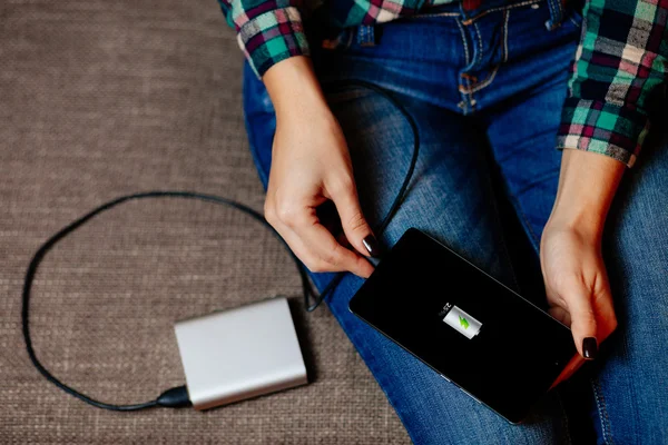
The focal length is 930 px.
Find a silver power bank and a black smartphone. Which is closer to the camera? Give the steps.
Silver power bank: at (241, 353), depth ≈ 70.4 cm
Black smartphone: at (465, 325), depth ≈ 62.2 cm
Compare the depths: 62.2 < 70.4
Answer: black smartphone
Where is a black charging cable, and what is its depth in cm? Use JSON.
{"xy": [308, 290], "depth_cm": 75.7}
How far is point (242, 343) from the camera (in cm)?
70.7
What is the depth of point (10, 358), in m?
0.73
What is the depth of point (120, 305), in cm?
74.7
